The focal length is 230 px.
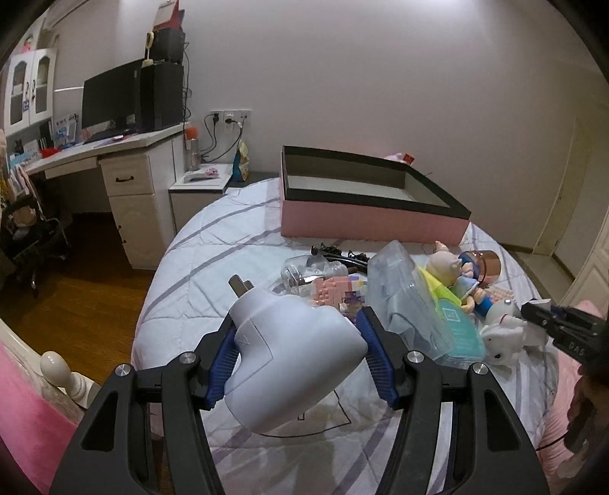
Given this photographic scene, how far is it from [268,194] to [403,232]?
0.707ft

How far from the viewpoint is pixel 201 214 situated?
30.1 cm

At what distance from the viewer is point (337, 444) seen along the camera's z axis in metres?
0.102

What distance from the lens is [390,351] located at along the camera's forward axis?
0.254ft

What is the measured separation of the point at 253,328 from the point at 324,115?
55.24 inches

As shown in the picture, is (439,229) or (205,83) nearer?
(439,229)

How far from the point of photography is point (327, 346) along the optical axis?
75mm

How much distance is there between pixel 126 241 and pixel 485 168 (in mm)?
2569

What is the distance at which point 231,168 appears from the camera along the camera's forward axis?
125.8 centimetres

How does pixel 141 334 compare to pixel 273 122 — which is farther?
pixel 273 122

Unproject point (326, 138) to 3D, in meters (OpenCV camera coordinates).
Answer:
(0.164, -0.679, 1.297)

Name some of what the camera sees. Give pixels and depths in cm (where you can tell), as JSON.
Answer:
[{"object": "white plush rabbit", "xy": [506, 339]}, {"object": "dental flosser case", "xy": [404, 301], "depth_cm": 13.3}, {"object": "large white plug adapter", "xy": [293, 354], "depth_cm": 7.5}, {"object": "nightstand", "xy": [202, 187], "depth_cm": 105.2}, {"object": "doll", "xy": [457, 278], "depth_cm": 20.5}, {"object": "desk", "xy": [114, 152], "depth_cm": 73.5}]

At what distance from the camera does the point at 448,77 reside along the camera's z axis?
0.993 metres

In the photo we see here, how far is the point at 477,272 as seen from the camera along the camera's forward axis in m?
0.214

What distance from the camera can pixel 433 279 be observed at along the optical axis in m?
0.202

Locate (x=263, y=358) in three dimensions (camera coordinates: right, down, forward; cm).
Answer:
(-1.3, 3.9, 7.8)

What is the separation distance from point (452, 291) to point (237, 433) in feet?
0.757

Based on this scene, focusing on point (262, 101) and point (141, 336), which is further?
point (262, 101)
